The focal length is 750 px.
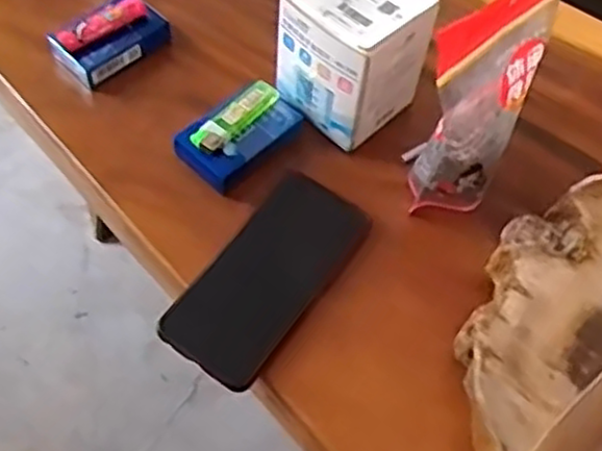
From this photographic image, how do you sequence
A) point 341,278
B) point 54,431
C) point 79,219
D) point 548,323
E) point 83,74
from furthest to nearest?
point 79,219 → point 54,431 → point 83,74 → point 341,278 → point 548,323

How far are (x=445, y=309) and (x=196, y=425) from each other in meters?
0.782

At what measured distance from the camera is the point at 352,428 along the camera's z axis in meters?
0.482

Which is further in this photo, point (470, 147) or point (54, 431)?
point (54, 431)

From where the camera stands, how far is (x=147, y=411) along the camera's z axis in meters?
1.216

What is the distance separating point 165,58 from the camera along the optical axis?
645mm

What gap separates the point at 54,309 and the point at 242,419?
393 millimetres

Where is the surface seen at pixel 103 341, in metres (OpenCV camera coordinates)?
(-0.340, 0.198, 1.294)

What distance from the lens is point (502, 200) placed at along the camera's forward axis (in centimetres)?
60.3

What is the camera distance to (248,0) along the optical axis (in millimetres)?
760

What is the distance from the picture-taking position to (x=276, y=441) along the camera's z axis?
1220mm

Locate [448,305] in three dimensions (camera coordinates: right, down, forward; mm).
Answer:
(103, 56, 537)

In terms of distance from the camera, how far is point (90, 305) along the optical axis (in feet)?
4.463

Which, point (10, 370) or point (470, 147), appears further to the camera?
point (10, 370)

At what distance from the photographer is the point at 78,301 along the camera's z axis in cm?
133.9

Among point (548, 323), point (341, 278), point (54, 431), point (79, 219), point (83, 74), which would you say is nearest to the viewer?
point (548, 323)

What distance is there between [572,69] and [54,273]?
103.4cm

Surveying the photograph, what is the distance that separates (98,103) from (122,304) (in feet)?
2.471

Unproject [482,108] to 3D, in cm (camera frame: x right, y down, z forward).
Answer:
(11.8, -7.6, 49.1)

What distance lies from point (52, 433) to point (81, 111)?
2.410 ft

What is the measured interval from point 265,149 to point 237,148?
23 millimetres

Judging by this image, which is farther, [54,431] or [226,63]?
[54,431]

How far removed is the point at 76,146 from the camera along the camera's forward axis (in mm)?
603
